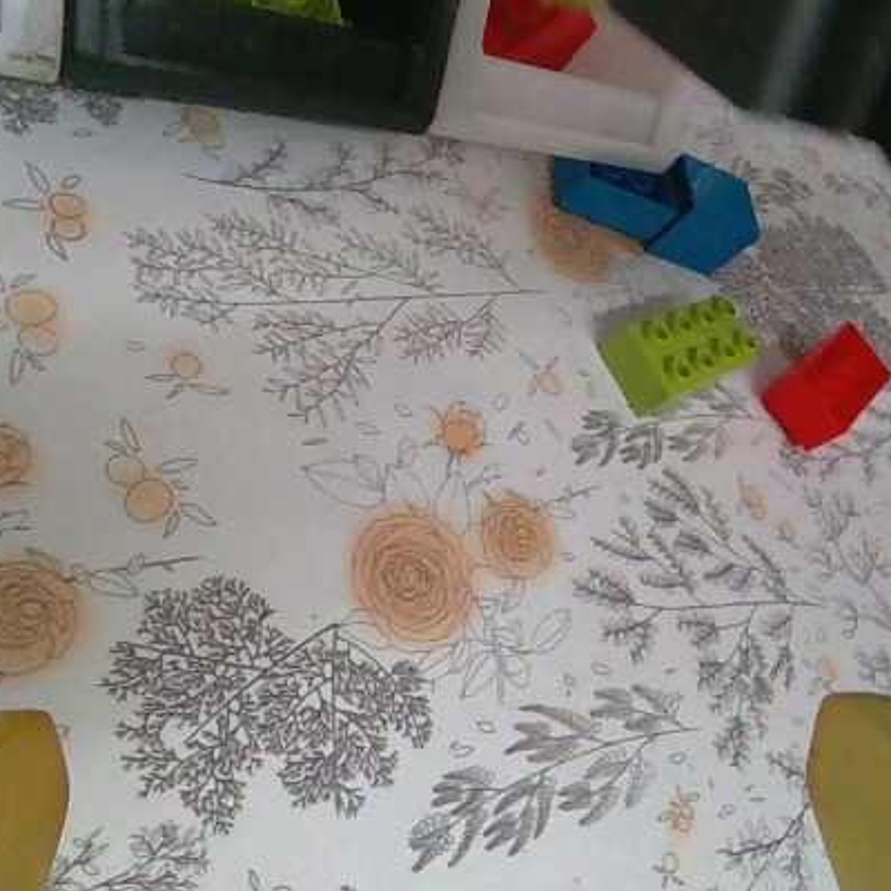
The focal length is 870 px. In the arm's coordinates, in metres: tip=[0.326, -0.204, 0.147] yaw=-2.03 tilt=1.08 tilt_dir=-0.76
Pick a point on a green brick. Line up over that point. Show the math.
Green brick: pixel (680, 348)
Going straight down, the gripper lands at: (154, 853)
Offset right in the image ≈ 0.164 m
Offset up in the image ≈ 0.177 m
Image right, in the arm's axes = (cos(yaw), sin(yaw)) = (cos(-2.03), sin(-2.03)) = (-0.443, -0.896)
Image up, in the arm's axes = (-sin(yaw), cos(yaw)) = (0.896, -0.443)
Move = offset right · image right + offset up · image up = 0.164 · (-0.443, -0.896) + 0.177 · (0.896, -0.443) = (0.086, -0.225) m
Goal = tip + move = (0.326, -0.204) + (0.086, -0.225) = (0.412, -0.429) m
Distance to move = √(0.086² + (-0.225)²) = 0.241 m
Lined up before moving (within 0.02 m)? 0.241 ≥ 0.02, so no
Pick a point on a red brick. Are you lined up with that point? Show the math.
Red brick: pixel (829, 384)
Going straight down, the gripper lands at: (154, 853)
Offset right in the image ≈ 0.248 m
Offset up in the image ≈ 0.187 m
Image right, in the arm's axes = (cos(yaw), sin(yaw)) = (cos(-2.03), sin(-2.03)) = (-0.443, -0.896)
Image up, in the arm's axes = (-sin(yaw), cos(yaw)) = (0.896, -0.443)
Move = offset right · image right + offset up · image up = 0.248 · (-0.443, -0.896) + 0.187 · (0.896, -0.443) = (0.058, -0.305) m
Goal = tip + move = (0.326, -0.204) + (0.058, -0.305) = (0.384, -0.509) m
Distance to move = √(0.058² + (-0.305)²) = 0.310 m
Lined up (within 0.02 m)? 0.310 ≥ 0.02, so no
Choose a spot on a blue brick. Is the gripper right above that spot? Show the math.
Blue brick: pixel (662, 199)
Going straight down, the gripper lands at: (154, 853)
Offset right in the image ≈ 0.165 m
Offset up in the image ≈ 0.251 m
Image right, in the arm's axes = (cos(yaw), sin(yaw)) = (cos(-2.03), sin(-2.03)) = (-0.443, -0.896)
Image up, in the arm's axes = (-sin(yaw), cos(yaw)) = (0.896, -0.443)
Move = offset right · image right + offset up · image up = 0.165 · (-0.443, -0.896) + 0.251 · (0.896, -0.443) = (0.152, -0.259) m
Goal = tip + move = (0.326, -0.204) + (0.152, -0.259) = (0.478, -0.463) m
Distance to move = √(0.152² + (-0.259)²) = 0.300 m
Lined up (within 0.02 m)? 0.300 ≥ 0.02, so no
